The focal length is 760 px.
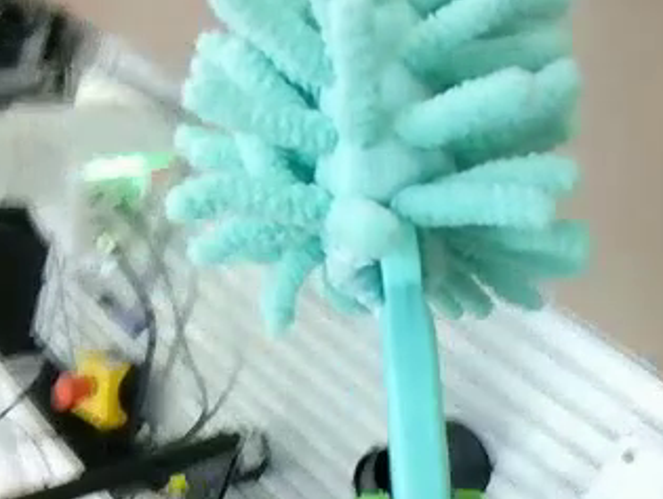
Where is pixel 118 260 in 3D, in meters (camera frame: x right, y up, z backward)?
(-0.258, -0.009, -0.892)

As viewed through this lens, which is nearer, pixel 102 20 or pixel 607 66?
pixel 607 66

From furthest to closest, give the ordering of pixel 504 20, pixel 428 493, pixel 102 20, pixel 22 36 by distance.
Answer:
pixel 22 36
pixel 102 20
pixel 504 20
pixel 428 493

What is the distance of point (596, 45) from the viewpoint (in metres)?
0.424

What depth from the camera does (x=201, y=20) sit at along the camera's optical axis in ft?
2.116

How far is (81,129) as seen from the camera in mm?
854

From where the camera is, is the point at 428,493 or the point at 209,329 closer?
the point at 428,493

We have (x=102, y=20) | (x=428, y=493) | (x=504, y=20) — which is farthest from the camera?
(x=102, y=20)

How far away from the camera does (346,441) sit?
0.741 meters

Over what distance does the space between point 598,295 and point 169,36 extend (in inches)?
17.85

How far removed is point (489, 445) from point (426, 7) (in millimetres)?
551

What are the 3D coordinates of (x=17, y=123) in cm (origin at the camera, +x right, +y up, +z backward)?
(-35.1, 14.7, -79.2)

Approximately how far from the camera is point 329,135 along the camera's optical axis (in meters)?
0.152

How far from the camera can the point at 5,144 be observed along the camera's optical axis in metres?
0.769

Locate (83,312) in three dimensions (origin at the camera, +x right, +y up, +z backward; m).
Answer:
(-0.346, -0.082, -1.009)

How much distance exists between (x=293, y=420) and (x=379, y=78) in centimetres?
67.7

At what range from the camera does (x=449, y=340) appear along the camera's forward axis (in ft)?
2.172

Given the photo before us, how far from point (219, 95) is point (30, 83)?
237.2 centimetres

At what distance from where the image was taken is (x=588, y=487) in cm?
57.4

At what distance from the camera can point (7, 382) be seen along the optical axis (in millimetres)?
987

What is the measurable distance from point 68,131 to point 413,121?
778mm

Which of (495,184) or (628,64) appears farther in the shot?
(628,64)

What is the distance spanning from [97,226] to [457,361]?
1.540 ft
